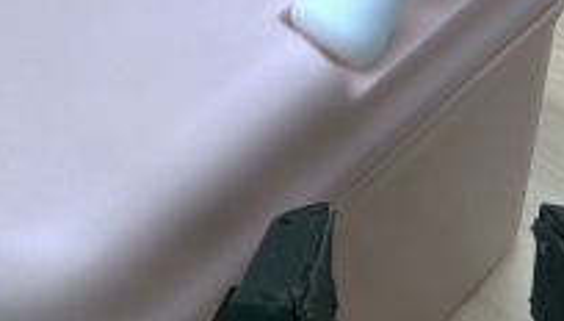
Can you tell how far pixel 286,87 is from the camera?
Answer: 4.3 inches
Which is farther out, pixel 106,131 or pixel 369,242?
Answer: pixel 369,242
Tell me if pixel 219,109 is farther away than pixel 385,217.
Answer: no
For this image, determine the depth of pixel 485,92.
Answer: 5.4 inches
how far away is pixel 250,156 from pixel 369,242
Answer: 1.6 inches
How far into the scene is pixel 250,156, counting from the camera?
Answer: 4.2 inches
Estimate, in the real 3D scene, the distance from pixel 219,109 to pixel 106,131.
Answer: 0.8 inches
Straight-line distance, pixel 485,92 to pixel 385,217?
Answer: 1.5 inches
